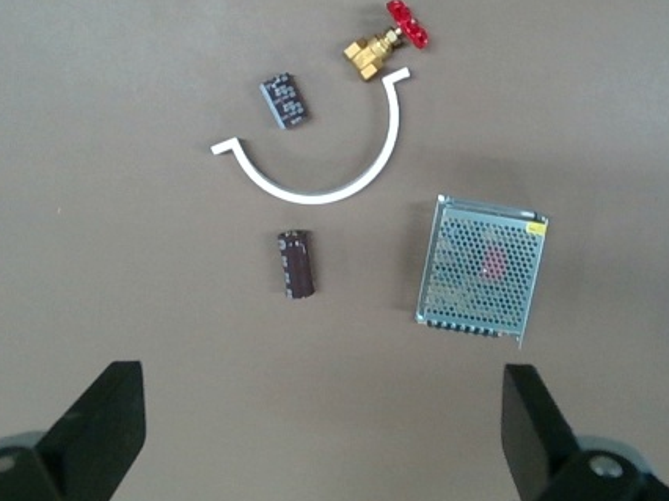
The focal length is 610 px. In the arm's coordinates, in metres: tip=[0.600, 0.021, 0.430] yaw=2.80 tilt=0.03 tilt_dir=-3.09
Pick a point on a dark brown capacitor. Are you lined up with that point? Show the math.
Dark brown capacitor: at (296, 258)
Going straight down, the gripper lands at: (340, 199)
Offset right in the image ≈ -0.044 m
Offset up in the image ≈ -0.056 m
Image right, in the arm's axes = (cos(yaw), sin(yaw)) = (cos(2.80), sin(2.80)) = (-0.942, 0.335)
Image up, in the arm's axes = (-sin(yaw), cos(yaw)) = (-0.335, -0.942)
Move = offset right × image right + offset up × image up = -0.044 × (-0.942, 0.335) + (-0.056) × (-0.335, -0.942) = (0.060, 0.038) m
Goal = tip + move = (0.600, 0.021) + (0.060, 0.038) = (0.660, 0.059) m
Distance to move = √(0.060² + 0.038²) = 0.071 m
Lined up (within 0.02 m)? 0.071 ≥ 0.02, so no
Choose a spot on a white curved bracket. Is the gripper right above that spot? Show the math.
White curved bracket: at (358, 184)
Going straight down, the gripper lands at: (340, 199)
Offset right in the image ≈ 0.017 m
Offset up in the image ≈ 0.014 m
Image right, in the arm's axes = (cos(yaw), sin(yaw)) = (cos(2.80), sin(2.80)) = (-0.942, 0.335)
Image up, in the arm's axes = (-sin(yaw), cos(yaw)) = (-0.335, -0.942)
Move = offset right × image right + offset up × image up = 0.017 × (-0.942, 0.335) + 0.014 × (-0.335, -0.942) = (-0.021, -0.007) m
Goal = tip + move = (0.600, 0.021) + (-0.021, -0.007) = (0.579, 0.014) m
Distance to move = √((-0.021)² + (-0.007)²) = 0.022 m
Lined up (within 0.02 m)? 0.022 ≥ 0.02, so no
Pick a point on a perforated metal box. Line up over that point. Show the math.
Perforated metal box: at (484, 255)
Going straight down, the gripper lands at: (340, 199)
Offset right in the image ≈ 0.134 m
Offset up in the image ≈ -0.054 m
Image right, in the arm's axes = (cos(yaw), sin(yaw)) = (cos(2.80), sin(2.80)) = (-0.942, 0.335)
Image up, in the arm's axes = (-sin(yaw), cos(yaw)) = (-0.335, -0.942)
Move = offset right × image right + offset up × image up = 0.134 × (-0.942, 0.335) + (-0.054) × (-0.335, -0.942) = (-0.108, 0.096) m
Goal = tip + move = (0.600, 0.021) + (-0.108, 0.096) = (0.492, 0.117) m
Distance to move = √((-0.108)² + 0.096²) = 0.144 m
Lined up before moving (within 0.02 m)? 0.144 ≥ 0.02, so no
